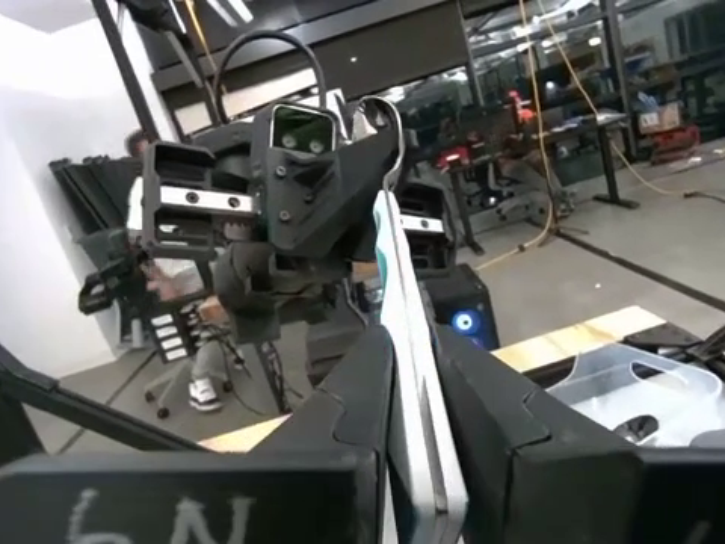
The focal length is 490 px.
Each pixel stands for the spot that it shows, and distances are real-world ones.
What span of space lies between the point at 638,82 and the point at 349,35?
2648 mm

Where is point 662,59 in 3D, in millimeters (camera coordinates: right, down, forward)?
(2711, -1919, 4309)

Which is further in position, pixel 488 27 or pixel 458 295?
pixel 488 27

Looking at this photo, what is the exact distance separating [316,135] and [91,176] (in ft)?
13.77

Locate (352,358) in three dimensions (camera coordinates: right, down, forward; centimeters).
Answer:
(-0.2, 1.6, 8.9)

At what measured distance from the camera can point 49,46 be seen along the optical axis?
12.798 ft

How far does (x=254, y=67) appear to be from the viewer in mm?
4035

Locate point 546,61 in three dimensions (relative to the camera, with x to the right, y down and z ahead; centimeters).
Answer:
(164.1, -188.4, 430.7)

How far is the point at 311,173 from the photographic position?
0.24 metres

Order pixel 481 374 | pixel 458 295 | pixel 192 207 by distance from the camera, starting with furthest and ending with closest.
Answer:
pixel 458 295 → pixel 192 207 → pixel 481 374

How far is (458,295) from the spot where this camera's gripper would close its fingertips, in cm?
194.8

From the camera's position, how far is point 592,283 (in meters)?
2.88

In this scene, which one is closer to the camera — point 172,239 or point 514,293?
point 172,239

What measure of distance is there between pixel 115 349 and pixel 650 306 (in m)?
3.82

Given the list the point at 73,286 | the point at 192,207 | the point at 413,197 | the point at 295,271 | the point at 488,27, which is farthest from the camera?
the point at 488,27

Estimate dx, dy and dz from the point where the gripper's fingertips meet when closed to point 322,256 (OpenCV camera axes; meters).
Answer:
(-0.033, -0.025, 0.135)

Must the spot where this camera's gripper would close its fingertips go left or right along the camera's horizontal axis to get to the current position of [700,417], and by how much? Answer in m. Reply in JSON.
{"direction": "right", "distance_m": 0.248}

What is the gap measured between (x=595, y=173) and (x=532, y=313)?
2.46 metres

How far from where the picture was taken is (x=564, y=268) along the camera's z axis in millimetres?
3227

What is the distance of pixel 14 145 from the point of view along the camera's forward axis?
357.6 centimetres

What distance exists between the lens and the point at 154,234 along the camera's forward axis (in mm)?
218

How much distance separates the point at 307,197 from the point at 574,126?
4.46m

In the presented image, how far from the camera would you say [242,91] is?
405.3cm

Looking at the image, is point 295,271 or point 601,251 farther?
point 601,251

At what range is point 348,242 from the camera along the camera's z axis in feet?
0.86

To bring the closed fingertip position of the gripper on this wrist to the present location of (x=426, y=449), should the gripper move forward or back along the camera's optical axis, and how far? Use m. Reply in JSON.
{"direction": "back", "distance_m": 0.035}

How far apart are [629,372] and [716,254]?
2.80 meters
